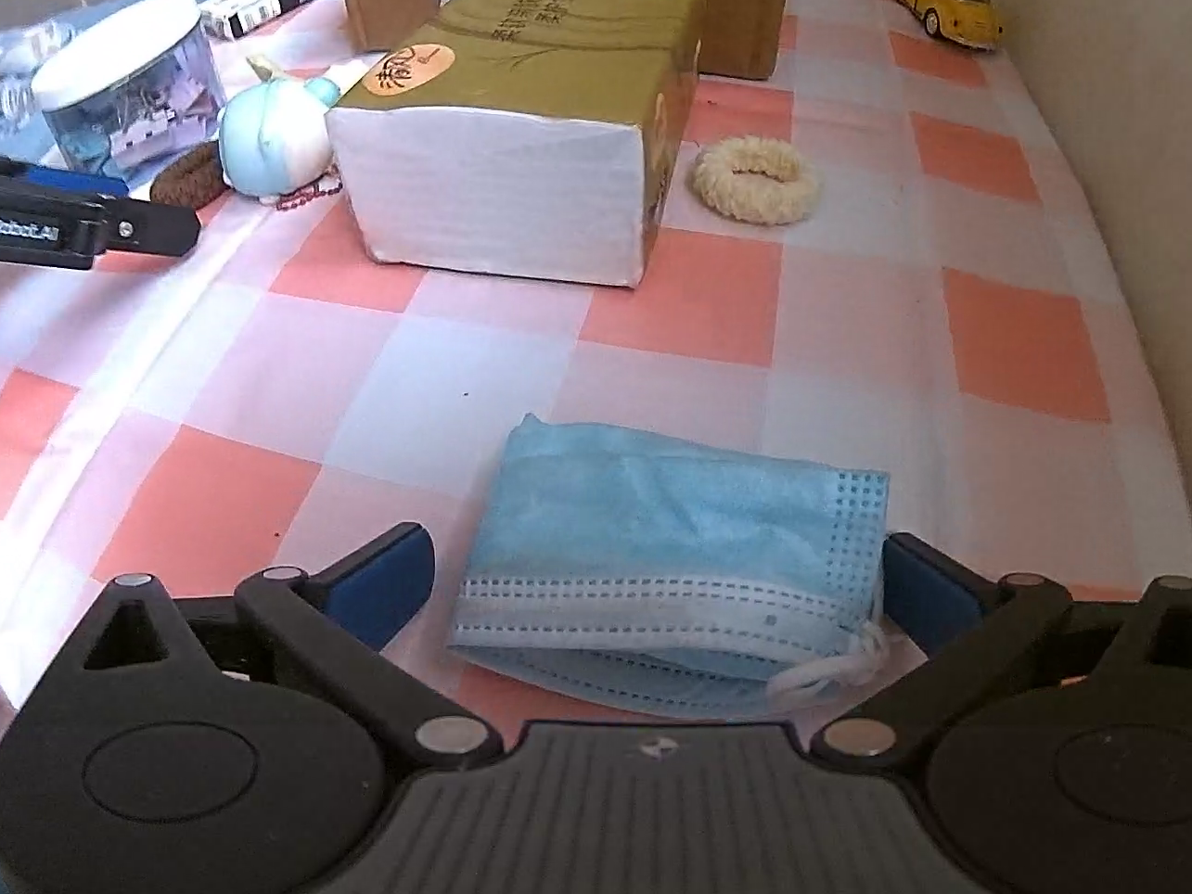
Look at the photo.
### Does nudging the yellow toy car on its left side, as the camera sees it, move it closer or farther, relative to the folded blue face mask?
farther

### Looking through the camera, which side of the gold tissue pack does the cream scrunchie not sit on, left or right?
left

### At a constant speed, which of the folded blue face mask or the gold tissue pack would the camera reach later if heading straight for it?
the gold tissue pack

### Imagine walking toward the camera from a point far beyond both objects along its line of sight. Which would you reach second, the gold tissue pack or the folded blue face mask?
the folded blue face mask

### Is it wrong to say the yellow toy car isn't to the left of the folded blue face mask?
no

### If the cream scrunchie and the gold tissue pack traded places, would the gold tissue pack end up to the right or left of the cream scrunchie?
right

